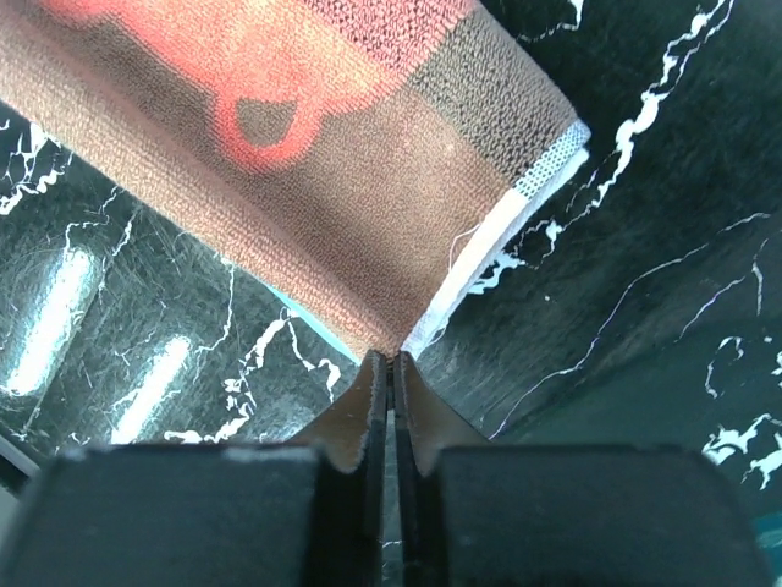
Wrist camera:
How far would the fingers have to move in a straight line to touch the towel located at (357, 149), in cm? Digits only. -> 7.0
